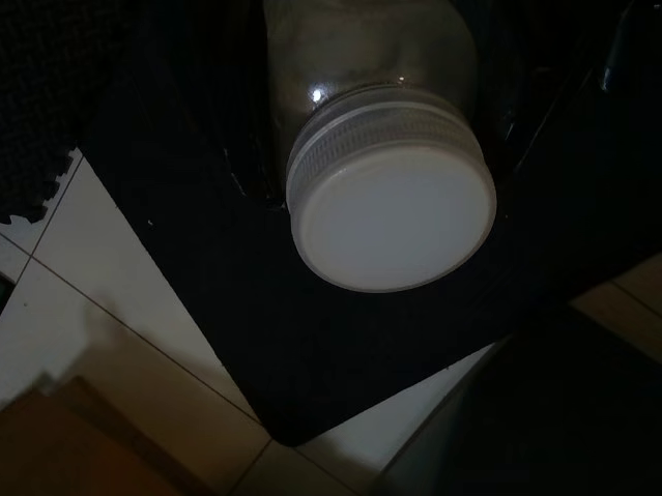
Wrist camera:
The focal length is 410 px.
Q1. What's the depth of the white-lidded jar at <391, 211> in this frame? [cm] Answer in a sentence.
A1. I'd estimate 6.8 cm.

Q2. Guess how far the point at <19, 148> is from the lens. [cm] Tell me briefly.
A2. Around 61.7 cm.

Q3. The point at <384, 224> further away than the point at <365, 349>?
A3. No.

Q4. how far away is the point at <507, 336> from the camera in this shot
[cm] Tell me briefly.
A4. 62.0 cm or so.

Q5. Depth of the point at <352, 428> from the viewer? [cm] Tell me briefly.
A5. Somewhere near 65.8 cm.

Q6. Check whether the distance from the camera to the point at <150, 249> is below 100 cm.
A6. Yes.

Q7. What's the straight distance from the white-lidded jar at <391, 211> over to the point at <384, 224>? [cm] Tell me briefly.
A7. 0.3 cm or so.

